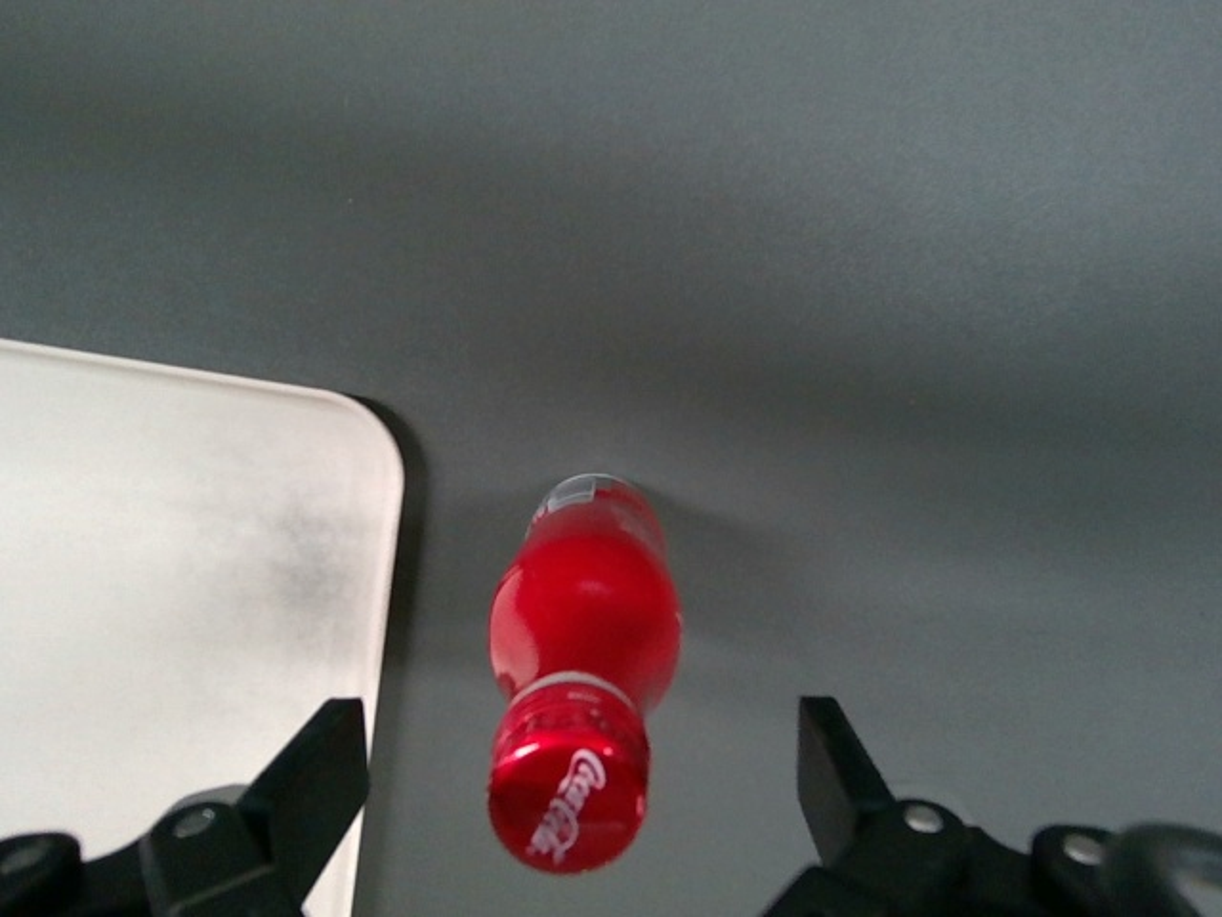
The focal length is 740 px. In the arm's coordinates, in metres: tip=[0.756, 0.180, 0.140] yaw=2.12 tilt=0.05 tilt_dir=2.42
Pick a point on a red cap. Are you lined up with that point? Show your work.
Red cap: at (566, 799)
Where the gripper would land: (573, 712)
Gap right in the picture ≈ -0.001 m
Gap up in the picture ≈ -0.002 m
Picture right, in the arm's axes = (cos(yaw), sin(yaw)) = (cos(2.12), sin(2.12)) = (-0.522, 0.853)
Picture up, in the arm's axes = (-sin(yaw), cos(yaw)) = (-0.853, -0.522)
Move = gap right × picture right + gap up × picture up = -0.001 × (-0.522, 0.853) + (-0.002) × (-0.853, -0.522) = (0.002, 0.000) m
Goal = tip + move = (0.756, 0.180) + (0.002, 0.000) = (0.758, 0.180) m
Distance to move = √(0.002² + 0.000²) = 0.002 m
Lined up (within 0.02 m)? 0.002 < 0.02, so yes
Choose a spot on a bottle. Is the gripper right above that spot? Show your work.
Bottle: at (583, 619)
Where the gripper would land: (573, 712)
Gap right in the picture ≈ 0.003 m
Gap up in the picture ≈ 0.014 m
Picture right, in the arm's axes = (cos(yaw), sin(yaw)) = (cos(2.12), sin(2.12)) = (-0.522, 0.853)
Picture up, in the arm's axes = (-sin(yaw), cos(yaw)) = (-0.853, -0.522)
Move = gap right × picture right + gap up × picture up = 0.003 × (-0.522, 0.853) + 0.014 × (-0.853, -0.522) = (-0.014, -0.005) m
Goal = tip + move = (0.756, 0.180) + (-0.014, -0.005) = (0.742, 0.175) m
Distance to move = √((-0.014)² + (-0.005)²) = 0.015 m
Lined up (within 0.02 m)? 0.015 < 0.02, so yes
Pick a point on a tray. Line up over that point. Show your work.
Tray: at (172, 572)
Where the gripper would land: (573, 712)
Gap right in the picture ≈ -0.164 m
Gap up in the picture ≈ -0.003 m
Picture right, in the arm's axes = (cos(yaw), sin(yaw)) = (cos(2.12), sin(2.12)) = (-0.522, 0.853)
Picture up, in the arm's axes = (-sin(yaw), cos(yaw)) = (-0.853, -0.522)
Move = gap right × picture right + gap up × picture up = -0.164 × (-0.522, 0.853) + (-0.003) × (-0.853, -0.522) = (0.088, -0.138) m
Goal = tip + move = (0.756, 0.180) + (0.088, -0.138) = (0.844, 0.042) m
Distance to move = √(0.088² + (-0.138)²) = 0.164 m
Lined up before moving (within 0.02 m)? 0.164 ≥ 0.02, so no
